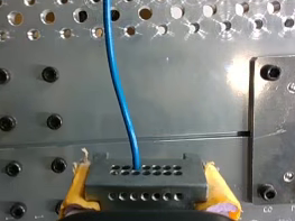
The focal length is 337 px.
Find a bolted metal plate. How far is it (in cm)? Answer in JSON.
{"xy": [290, 127], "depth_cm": 22.4}
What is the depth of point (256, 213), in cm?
24.0
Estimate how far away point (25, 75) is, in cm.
21.6
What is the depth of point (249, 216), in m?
0.24
